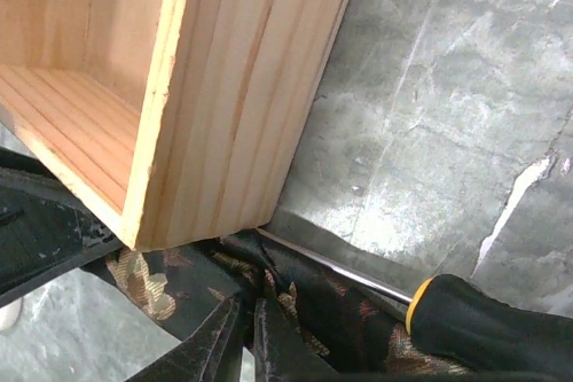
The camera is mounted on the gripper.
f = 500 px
1. Checking alignment with the wooden tray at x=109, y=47: does the arm go left or right?
left
2. What distance along the pointing axis separates the jaws from the wooden tray? Roughly is fine.
0.09m
